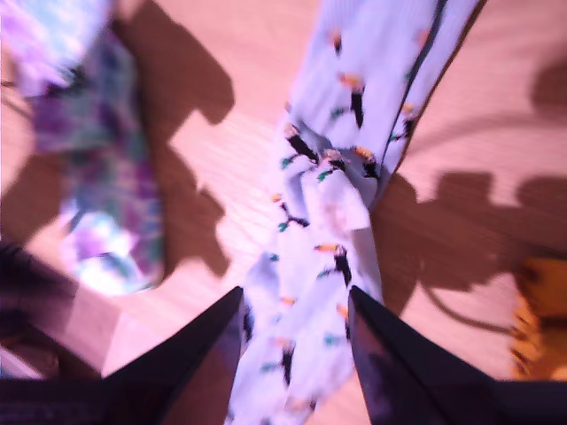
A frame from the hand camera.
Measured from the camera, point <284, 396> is 22.4cm away.
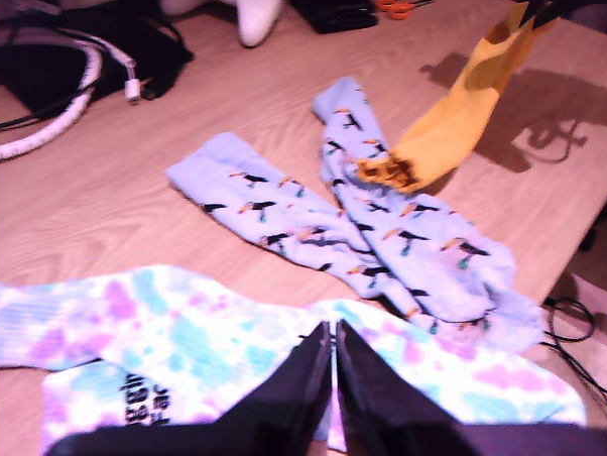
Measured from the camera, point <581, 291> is 126.8cm away.
